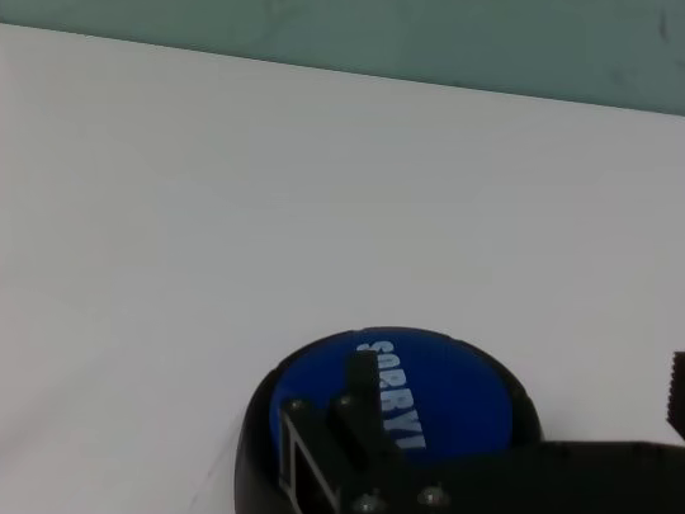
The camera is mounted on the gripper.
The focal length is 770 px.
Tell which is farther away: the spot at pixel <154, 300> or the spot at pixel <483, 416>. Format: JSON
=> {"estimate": "spot at pixel <154, 300>"}
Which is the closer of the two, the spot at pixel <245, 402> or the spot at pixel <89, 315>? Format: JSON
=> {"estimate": "spot at pixel <245, 402>"}
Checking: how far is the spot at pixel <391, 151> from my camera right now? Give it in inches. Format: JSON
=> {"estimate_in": 16.9}
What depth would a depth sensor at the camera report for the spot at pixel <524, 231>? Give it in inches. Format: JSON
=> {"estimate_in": 13.8}
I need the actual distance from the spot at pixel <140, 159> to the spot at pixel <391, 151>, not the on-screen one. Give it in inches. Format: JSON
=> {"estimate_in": 5.6}
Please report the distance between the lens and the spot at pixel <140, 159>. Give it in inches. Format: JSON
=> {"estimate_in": 17.2}
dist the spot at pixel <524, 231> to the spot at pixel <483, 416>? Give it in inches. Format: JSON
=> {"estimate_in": 6.8}
